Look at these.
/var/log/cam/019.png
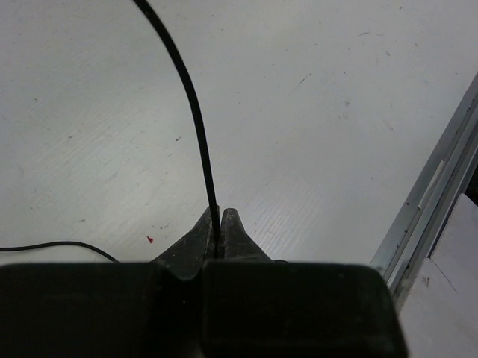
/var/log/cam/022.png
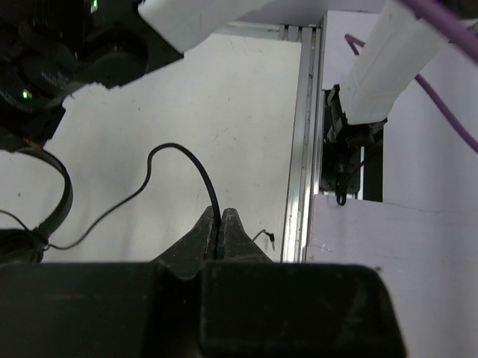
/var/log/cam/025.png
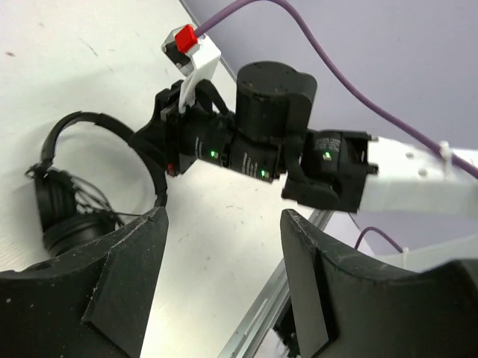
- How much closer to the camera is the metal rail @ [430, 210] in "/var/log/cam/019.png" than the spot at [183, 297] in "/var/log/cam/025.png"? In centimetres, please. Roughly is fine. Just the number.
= 10
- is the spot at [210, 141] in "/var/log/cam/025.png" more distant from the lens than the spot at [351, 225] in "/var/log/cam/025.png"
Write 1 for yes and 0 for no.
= 0
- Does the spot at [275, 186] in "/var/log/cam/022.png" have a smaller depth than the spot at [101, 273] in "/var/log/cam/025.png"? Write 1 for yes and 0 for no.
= 0
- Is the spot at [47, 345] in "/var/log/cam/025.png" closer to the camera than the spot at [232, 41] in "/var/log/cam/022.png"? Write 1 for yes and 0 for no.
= 1
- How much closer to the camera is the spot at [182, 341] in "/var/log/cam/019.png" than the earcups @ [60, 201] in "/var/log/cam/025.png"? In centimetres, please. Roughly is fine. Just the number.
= 23
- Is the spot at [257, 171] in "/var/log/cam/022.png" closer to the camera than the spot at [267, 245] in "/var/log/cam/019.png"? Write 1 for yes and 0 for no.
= 0
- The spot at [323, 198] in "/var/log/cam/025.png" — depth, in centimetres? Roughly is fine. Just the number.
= 28
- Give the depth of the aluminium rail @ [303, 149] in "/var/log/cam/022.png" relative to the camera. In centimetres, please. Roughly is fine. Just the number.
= 55
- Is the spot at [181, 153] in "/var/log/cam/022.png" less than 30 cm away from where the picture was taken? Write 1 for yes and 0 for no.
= 0
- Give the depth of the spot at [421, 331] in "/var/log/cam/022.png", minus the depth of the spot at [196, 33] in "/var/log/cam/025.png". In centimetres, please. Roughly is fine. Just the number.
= 19
